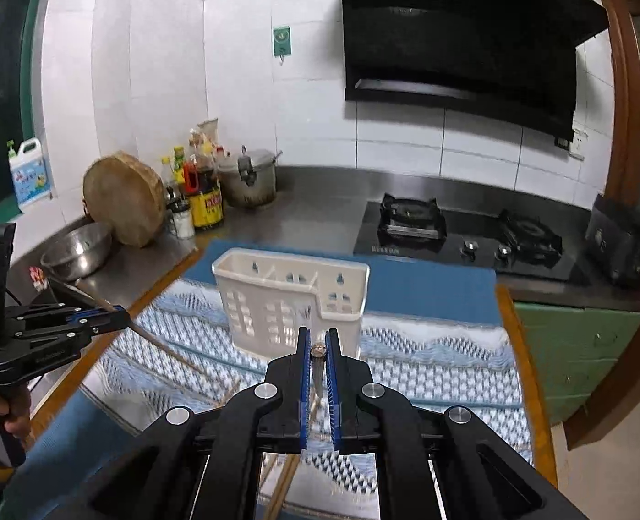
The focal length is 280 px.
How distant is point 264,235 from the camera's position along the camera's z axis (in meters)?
0.809

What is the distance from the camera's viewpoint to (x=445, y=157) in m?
0.939

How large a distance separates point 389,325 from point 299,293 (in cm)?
21.1

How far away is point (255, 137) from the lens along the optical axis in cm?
108.4

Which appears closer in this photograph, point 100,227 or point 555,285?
point 555,285

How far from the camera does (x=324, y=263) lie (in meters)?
0.359

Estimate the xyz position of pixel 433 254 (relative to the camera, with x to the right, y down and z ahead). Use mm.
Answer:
(298, -17, 703)

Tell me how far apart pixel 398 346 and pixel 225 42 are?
4.163ft

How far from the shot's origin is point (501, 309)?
47.3 cm

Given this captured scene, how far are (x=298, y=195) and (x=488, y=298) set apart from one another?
0.832 metres

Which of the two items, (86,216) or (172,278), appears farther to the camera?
(86,216)

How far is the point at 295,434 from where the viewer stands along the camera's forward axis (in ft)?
0.211

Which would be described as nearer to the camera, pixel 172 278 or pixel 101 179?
pixel 172 278

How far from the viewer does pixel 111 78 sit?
621mm

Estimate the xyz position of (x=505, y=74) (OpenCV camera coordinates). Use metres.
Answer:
(0.632, -0.633, 0.646)

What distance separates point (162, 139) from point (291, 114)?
1.651 feet

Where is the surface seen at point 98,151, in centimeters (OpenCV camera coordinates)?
(-85.7, -43.0, 78.6)

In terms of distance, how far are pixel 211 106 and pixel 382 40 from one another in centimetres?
76.4

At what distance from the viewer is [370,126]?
95.7cm

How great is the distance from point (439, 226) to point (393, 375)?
547 mm

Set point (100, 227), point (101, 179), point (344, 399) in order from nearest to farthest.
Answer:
point (344, 399) < point (101, 179) < point (100, 227)

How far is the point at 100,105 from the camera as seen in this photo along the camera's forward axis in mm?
683

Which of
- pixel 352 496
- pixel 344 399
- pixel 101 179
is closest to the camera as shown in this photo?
pixel 344 399
